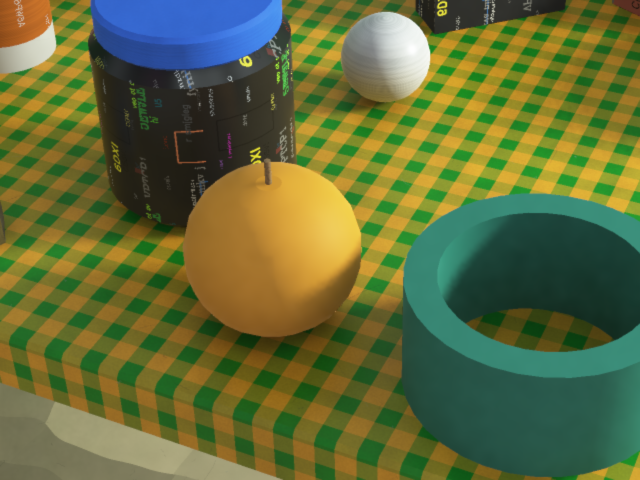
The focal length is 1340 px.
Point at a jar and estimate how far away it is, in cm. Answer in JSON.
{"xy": [189, 96], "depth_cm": 53.1}
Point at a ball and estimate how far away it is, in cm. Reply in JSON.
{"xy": [385, 57], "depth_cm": 62.5}
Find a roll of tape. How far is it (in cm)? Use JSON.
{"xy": [512, 385], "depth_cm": 44.2}
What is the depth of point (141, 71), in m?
0.53
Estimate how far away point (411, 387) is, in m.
0.49
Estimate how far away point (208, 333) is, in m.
0.53
